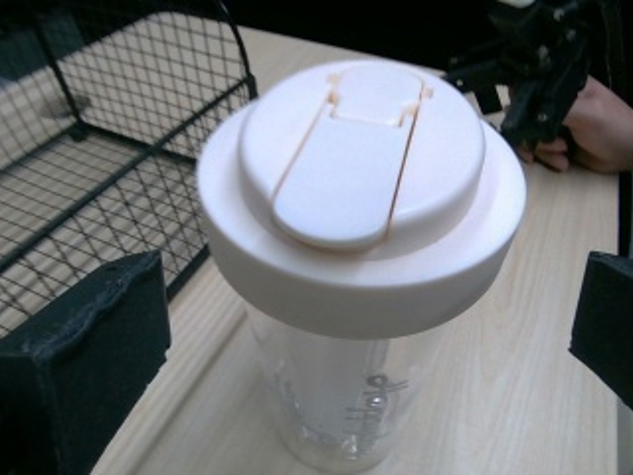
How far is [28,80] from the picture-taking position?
0.476 metres

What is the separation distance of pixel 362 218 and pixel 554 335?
0.235m

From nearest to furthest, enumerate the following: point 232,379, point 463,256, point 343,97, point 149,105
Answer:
point 463,256
point 343,97
point 232,379
point 149,105

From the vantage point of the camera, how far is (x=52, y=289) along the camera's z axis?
0.946ft

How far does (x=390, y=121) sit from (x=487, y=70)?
277mm

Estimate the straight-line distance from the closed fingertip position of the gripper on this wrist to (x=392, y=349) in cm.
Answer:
2.3

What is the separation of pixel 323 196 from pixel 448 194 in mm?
26

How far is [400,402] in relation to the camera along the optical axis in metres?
0.152

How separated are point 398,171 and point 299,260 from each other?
2.9 cm

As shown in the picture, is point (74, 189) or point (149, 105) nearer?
point (74, 189)

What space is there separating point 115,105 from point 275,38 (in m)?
0.224

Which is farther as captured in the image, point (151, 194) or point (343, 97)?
point (151, 194)

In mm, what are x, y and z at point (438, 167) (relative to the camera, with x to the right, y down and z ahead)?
(27, -16, 95)

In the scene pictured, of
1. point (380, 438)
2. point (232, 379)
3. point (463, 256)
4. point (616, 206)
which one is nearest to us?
point (463, 256)

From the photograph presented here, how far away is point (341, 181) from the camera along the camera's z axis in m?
0.092

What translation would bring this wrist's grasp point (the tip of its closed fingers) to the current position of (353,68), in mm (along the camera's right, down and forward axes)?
(-3, -58, 14)

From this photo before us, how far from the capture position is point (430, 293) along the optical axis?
8.9 cm

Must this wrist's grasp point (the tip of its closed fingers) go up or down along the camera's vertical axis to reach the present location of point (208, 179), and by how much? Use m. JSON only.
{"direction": "up", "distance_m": 0.022}

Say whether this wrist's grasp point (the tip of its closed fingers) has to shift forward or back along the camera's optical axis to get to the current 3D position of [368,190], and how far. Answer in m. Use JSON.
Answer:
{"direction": "back", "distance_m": 0.023}

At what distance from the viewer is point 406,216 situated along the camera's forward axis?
0.281ft

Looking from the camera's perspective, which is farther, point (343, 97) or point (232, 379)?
point (232, 379)

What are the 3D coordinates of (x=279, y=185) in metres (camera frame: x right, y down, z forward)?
(-0.008, -0.011, 0.092)

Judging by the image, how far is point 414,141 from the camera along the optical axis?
10.2cm

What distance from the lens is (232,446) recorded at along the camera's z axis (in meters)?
0.224

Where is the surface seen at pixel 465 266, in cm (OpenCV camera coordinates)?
(3.1, 0.6, 8.9)

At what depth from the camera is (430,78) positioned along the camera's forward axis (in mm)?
124

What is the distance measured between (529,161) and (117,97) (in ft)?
1.352
